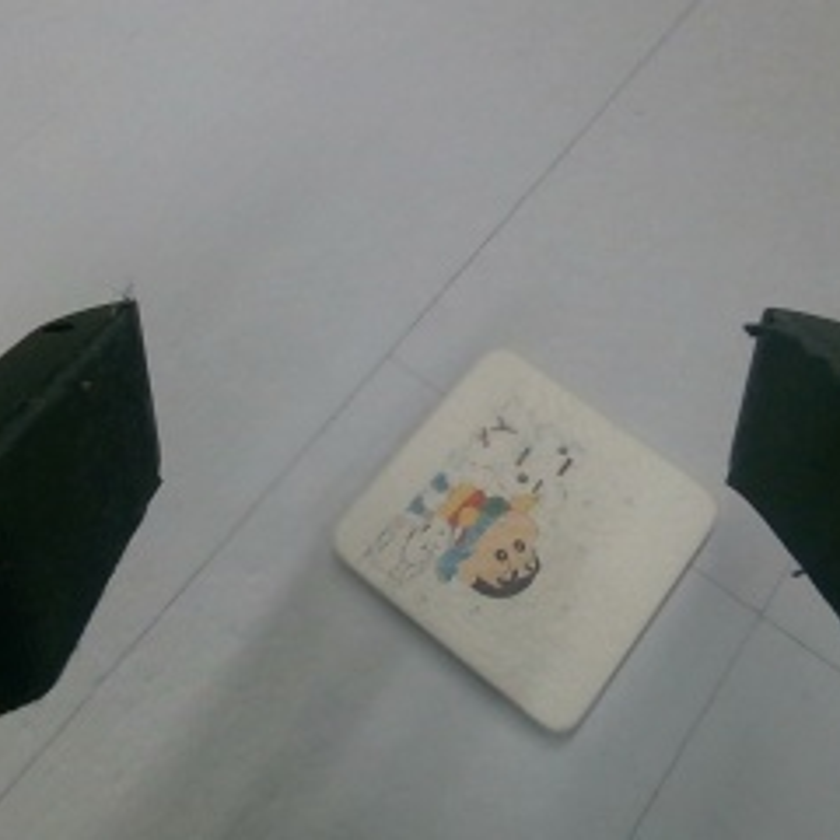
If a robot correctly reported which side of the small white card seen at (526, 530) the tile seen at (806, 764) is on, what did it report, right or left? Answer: right
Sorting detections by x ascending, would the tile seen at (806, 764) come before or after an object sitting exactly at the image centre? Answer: after
